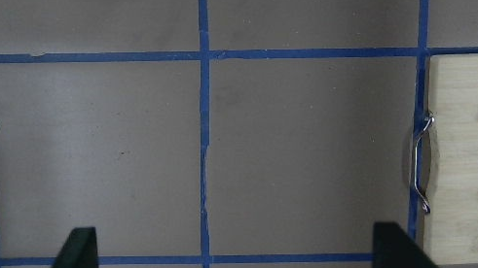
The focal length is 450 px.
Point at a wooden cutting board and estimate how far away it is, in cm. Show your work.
Pixel: (465, 224)
Endpoints: (465, 55), (465, 262)
Size in pixels = 262 − 55 = 207 px
Actual size ≈ 23.5 cm
Distance = focal length × actual size / size in pixels = 450 × 23.5 / 207 = 51.1 cm
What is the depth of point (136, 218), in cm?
51.8
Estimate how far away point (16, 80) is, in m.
0.495
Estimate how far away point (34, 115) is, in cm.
50.0
